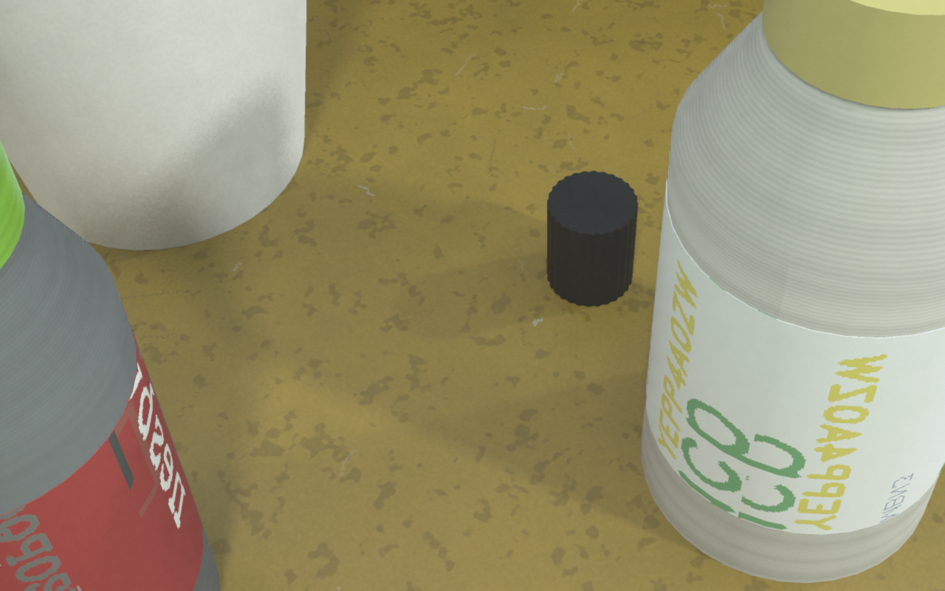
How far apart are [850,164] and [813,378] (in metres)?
0.033

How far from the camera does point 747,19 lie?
30.9 cm

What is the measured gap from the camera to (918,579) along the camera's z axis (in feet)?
0.699

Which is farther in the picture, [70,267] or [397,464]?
[397,464]

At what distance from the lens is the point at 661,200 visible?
0.890 feet

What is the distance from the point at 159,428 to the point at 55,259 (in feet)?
0.114

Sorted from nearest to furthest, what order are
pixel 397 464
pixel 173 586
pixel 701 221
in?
pixel 701 221 < pixel 173 586 < pixel 397 464

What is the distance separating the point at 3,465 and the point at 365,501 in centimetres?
8.4

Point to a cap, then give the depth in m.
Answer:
[590, 238], 0.239 m

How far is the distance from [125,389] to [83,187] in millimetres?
96

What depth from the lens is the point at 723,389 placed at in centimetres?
18.6

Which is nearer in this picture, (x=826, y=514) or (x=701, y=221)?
(x=701, y=221)

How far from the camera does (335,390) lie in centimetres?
24.3

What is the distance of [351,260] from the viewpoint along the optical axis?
10.38 inches

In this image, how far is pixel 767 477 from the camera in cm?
19.4

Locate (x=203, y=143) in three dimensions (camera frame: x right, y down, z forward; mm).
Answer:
(-50, -28, 247)

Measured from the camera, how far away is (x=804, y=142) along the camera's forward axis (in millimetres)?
157

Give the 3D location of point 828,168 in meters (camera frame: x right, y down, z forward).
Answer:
(0.042, -0.015, 0.156)
